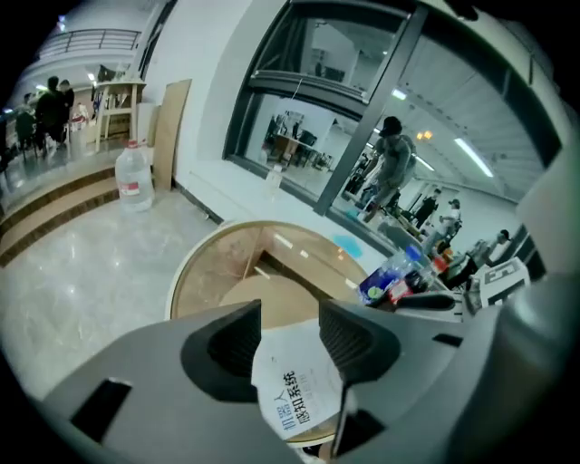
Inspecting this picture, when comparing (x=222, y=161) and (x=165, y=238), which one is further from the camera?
(x=222, y=161)

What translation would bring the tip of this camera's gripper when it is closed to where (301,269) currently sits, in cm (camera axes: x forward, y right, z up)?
(67.2, 5.5, -15.1)

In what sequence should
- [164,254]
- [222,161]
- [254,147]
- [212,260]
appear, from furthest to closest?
[254,147]
[222,161]
[164,254]
[212,260]

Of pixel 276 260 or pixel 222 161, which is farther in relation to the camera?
pixel 222 161

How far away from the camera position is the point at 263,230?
50.8 cm

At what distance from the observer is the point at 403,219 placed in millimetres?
3116

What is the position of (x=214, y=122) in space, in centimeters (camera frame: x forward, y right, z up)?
(73.7, -54.2, 79.9)

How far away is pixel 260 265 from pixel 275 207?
394mm

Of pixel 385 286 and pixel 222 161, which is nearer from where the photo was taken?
pixel 385 286

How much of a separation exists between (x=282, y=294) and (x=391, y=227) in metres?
1.442

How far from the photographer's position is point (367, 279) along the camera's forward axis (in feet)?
1.185

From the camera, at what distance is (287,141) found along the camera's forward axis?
10.149ft

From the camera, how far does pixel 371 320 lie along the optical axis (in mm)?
55

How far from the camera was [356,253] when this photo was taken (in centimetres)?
67.5

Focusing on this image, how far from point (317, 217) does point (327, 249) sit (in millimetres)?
294

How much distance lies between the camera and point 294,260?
2.546ft

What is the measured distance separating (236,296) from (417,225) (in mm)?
4581

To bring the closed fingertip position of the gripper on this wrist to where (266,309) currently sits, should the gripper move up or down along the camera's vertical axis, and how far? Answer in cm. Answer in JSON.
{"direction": "down", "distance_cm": 24.3}

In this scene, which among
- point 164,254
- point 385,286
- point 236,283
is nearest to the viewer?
point 385,286

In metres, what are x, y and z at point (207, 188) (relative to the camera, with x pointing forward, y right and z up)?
(0.872, -0.603, 0.338)

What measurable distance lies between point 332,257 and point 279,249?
12.69 inches

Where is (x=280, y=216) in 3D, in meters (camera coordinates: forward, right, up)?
(0.708, -0.053, 0.097)

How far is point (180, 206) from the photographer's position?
3.169 ft

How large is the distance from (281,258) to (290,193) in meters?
0.456

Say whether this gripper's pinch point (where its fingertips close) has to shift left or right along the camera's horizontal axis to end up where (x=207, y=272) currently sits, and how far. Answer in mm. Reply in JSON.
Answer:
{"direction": "left", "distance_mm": 239}

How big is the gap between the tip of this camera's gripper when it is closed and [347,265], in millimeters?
495

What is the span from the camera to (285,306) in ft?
1.738
